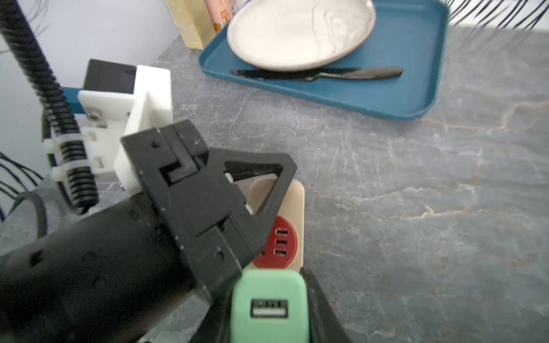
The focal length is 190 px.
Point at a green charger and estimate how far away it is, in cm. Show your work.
Pixel: (269, 312)
Edges: (232, 305), (307, 305)
Size in pixels = 307 - 232 = 75 px
True size ~ 2.6 cm
Depth = focal length * true size / size in pixels = 190 * 2.6 / 75 = 6.6 cm
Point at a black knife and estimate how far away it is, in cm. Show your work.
Pixel: (332, 73)
Edges: (241, 76), (402, 72)
Size in pixels = sqrt((402 - 241)**2 + (76 - 72)**2) = 161 px
True size ~ 19.7 cm
Depth = focal length * true size / size in pixels = 190 * 19.7 / 161 = 23.2 cm
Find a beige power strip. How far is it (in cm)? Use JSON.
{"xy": [292, 207], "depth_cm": 14.8}
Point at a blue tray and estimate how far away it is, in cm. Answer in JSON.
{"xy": [405, 42], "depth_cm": 24.9}
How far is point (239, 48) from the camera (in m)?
0.266
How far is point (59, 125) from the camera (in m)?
0.087
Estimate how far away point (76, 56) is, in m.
0.290
